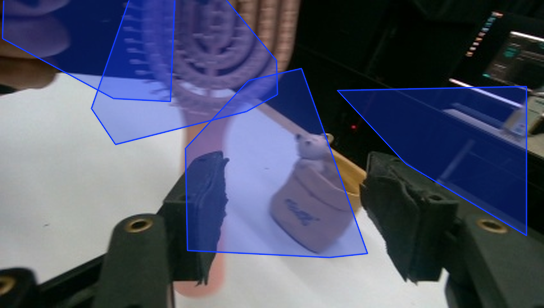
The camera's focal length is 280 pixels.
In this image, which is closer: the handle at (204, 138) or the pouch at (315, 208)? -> the handle
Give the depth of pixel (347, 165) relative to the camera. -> 30.0 centimeters
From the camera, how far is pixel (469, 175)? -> 144.7 centimeters
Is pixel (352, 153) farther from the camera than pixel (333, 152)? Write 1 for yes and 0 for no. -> 1
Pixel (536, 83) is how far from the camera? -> 121.1 centimeters
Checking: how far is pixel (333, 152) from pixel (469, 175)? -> 147.9 centimeters
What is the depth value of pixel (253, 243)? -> 26.0 centimeters
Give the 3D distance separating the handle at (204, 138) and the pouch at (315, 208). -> 14.2 centimeters
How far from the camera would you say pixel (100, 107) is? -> 37.8 centimeters
